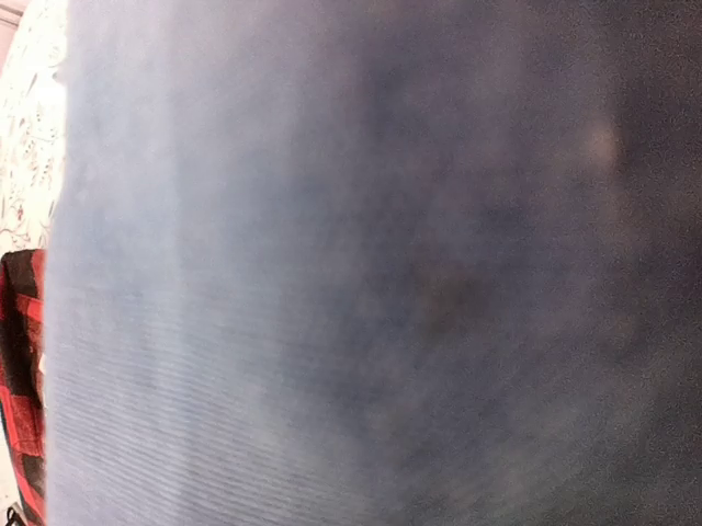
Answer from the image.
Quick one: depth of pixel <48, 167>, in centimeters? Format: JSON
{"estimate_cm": 19.0}
